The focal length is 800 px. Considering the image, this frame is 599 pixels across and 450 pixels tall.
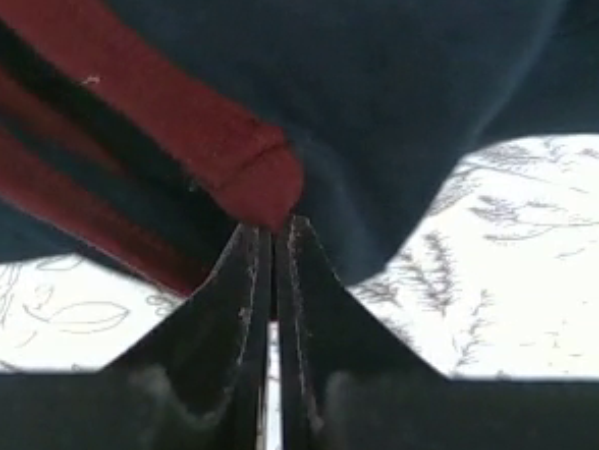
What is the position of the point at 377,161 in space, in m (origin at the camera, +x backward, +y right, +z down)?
(-0.162, 0.016, -0.013)

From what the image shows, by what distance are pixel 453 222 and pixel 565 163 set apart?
0.099ft

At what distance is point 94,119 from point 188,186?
0.92 inches

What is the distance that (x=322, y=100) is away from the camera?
0.16 m

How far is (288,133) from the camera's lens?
15.9cm

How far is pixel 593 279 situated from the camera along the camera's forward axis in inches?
7.88

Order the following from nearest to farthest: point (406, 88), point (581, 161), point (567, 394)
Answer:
point (567, 394) → point (406, 88) → point (581, 161)

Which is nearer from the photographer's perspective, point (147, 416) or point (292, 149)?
point (147, 416)

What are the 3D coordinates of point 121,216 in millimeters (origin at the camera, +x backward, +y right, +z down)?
(-167, -37, -2)

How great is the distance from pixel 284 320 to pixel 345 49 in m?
0.07

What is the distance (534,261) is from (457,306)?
22 mm

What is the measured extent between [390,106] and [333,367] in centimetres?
8.3

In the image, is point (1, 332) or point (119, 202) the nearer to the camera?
point (119, 202)

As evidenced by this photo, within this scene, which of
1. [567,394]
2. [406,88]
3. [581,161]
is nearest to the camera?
[567,394]

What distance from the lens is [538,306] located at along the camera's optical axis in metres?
0.20

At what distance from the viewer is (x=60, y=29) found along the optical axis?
5.94 inches

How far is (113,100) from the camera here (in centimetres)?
15.8

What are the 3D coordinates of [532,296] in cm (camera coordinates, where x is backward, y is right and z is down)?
(-20.2, 5.8, 1.7)

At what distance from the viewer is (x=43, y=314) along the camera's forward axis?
0.21m

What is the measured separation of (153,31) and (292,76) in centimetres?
2.9

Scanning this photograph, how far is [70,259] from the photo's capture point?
203 mm

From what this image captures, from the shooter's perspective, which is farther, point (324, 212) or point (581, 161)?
point (581, 161)

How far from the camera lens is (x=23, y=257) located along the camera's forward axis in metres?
0.20
